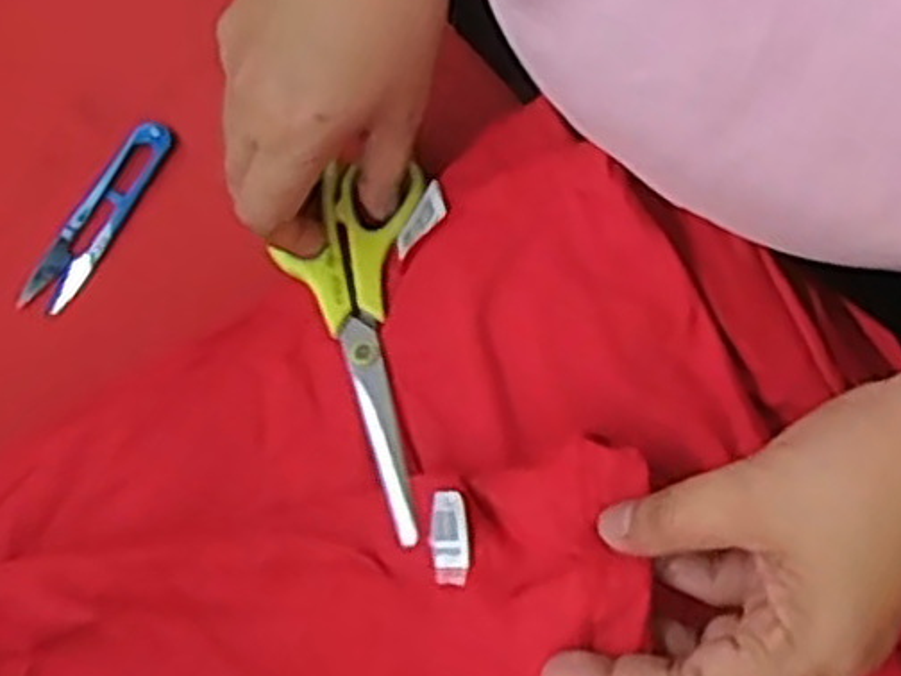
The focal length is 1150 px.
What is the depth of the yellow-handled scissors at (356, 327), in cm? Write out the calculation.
Edges: (414, 162), (407, 548)
Real span parallel to the image plane ~ 16.6 cm
Span in the image = sqrt((414 - 407)**2 + (548 - 162)**2) = 386 px
Depth = focal length * real span / span in the image = 1150 * 16.6 / 386 = 49.5 cm
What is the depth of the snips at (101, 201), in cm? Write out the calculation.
Edges: (169, 126), (44, 310)
Real span parallel to the image plane ~ 10.6 cm
Span in the image = sqrt((169 - 44)**2 + (310 - 126)**2) = 222 px
Depth = focal length * real span / span in the image = 1150 * 10.6 / 222 = 54.9 cm
